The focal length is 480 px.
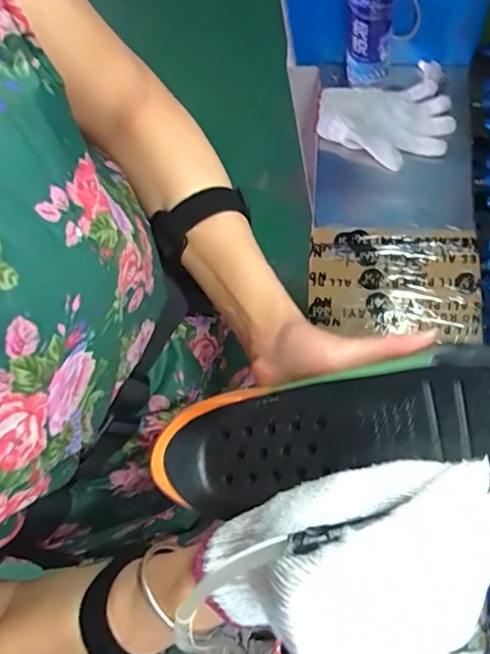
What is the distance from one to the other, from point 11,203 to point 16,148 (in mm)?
22

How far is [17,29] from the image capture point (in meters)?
0.234

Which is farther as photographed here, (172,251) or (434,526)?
(172,251)

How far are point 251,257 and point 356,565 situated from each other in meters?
0.241

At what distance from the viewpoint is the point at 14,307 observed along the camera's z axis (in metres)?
0.221

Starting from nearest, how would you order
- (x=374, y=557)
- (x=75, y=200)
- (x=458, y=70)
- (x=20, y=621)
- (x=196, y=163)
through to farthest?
(x=374, y=557)
(x=75, y=200)
(x=20, y=621)
(x=196, y=163)
(x=458, y=70)

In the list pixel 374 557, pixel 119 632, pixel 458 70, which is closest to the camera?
pixel 374 557

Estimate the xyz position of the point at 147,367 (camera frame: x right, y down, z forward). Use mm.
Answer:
(-69, 36, 397)

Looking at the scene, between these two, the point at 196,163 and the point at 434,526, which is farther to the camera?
the point at 196,163

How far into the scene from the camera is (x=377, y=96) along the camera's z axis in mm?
722

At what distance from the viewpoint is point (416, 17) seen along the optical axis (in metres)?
0.678

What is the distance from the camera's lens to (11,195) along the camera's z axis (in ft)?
0.729

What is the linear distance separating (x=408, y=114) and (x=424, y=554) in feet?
2.291

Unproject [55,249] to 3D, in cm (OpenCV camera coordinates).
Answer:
(-7.6, -3.0, 23.5)

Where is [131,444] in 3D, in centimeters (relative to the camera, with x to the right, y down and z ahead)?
(-8.3, 9.7, 39.6)

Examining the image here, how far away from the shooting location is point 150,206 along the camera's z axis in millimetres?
392

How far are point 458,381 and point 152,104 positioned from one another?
0.290m

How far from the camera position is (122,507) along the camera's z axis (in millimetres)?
426

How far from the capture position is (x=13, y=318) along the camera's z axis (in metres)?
0.221

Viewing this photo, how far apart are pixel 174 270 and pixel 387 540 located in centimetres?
27.7

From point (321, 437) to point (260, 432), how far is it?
4.5cm

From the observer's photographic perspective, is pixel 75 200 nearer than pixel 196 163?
Yes

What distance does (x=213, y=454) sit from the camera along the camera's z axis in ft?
1.126
